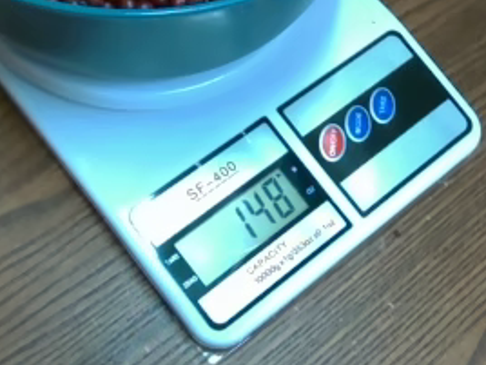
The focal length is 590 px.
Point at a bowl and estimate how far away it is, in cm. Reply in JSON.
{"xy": [111, 44], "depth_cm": 16.9}
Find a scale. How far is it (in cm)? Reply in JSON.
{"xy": [245, 166], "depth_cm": 22.9}
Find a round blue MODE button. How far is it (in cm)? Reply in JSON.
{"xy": [381, 97], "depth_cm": 24.6}
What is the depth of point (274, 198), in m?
0.23
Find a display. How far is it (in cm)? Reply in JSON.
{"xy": [249, 220], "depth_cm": 22.4}
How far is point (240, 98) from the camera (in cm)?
23.6
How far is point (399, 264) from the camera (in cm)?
24.3
